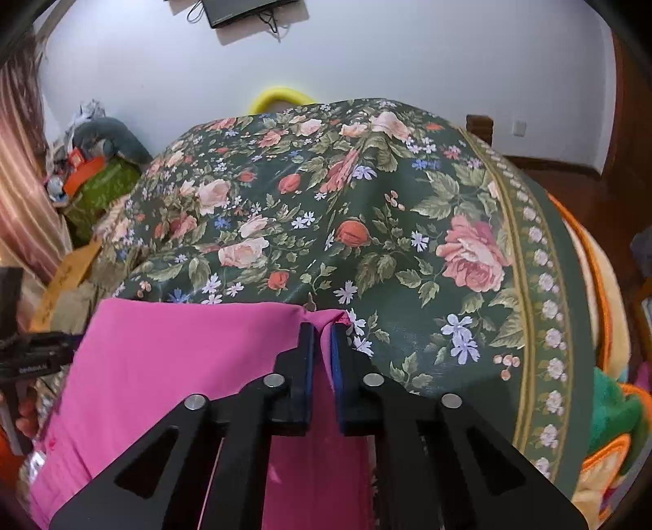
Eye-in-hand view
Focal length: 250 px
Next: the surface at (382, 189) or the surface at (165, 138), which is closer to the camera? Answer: The surface at (382, 189).
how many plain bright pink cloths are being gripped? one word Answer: One
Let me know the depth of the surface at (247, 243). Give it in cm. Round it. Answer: Around 20 centimetres.
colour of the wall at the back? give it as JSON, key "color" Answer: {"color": "white"}
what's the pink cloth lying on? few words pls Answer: dark green floral fabric
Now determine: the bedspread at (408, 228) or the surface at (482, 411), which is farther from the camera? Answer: The bedspread at (408, 228).
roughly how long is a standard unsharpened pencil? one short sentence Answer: A standard unsharpened pencil is about 19 cm long.
